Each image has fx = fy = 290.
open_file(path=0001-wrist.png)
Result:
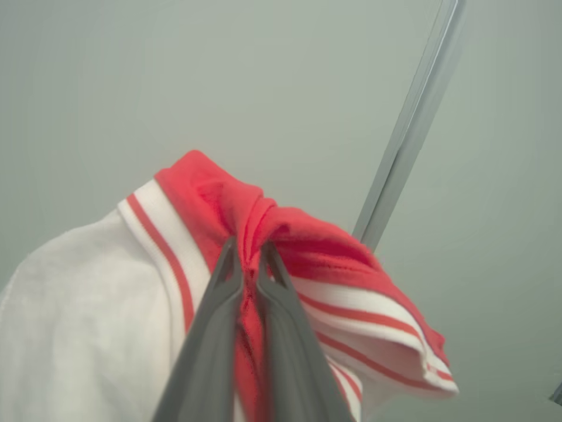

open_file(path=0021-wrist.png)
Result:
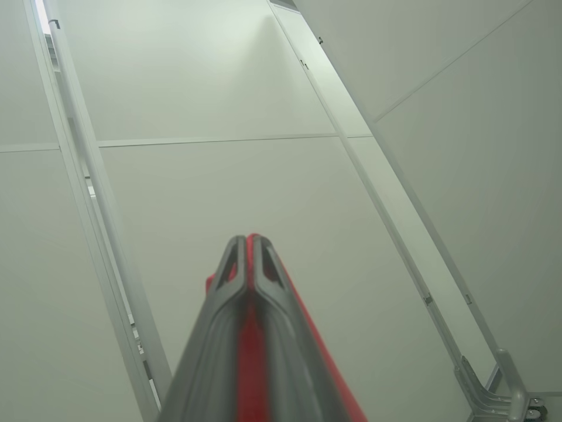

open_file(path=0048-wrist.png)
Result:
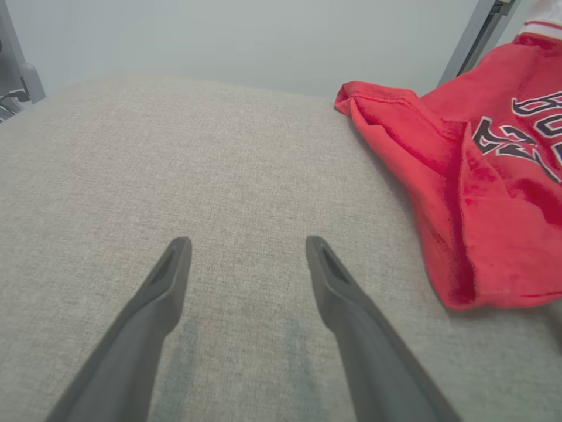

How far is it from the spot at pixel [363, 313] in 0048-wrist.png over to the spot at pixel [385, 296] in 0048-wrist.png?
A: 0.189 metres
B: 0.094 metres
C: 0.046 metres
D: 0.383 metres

B

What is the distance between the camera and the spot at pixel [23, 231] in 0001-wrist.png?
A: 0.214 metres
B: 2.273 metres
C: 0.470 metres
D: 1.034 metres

C

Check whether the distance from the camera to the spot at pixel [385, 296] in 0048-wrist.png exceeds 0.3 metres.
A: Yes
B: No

B

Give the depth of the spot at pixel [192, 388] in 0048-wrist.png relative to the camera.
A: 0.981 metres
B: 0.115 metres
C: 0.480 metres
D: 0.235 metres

B

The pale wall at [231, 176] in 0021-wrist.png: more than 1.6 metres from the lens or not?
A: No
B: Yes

A

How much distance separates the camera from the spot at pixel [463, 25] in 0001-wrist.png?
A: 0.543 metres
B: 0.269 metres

A

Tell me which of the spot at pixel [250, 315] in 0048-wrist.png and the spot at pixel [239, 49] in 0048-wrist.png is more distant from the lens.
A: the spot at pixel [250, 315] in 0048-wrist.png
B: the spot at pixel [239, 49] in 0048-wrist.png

B

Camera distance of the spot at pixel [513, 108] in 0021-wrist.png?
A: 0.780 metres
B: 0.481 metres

A

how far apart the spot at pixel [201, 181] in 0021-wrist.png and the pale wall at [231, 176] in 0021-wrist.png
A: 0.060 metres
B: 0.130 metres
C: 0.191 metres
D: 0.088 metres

D

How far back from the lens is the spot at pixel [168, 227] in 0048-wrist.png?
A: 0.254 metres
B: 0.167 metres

B

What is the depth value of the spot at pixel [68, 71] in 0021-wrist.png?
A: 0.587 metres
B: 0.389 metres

A

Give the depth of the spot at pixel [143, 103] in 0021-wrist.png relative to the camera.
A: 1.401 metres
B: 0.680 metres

B

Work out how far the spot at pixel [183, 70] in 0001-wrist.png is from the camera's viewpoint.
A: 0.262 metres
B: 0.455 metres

B

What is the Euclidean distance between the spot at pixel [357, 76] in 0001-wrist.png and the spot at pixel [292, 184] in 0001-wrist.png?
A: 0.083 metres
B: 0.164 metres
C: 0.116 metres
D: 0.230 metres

D

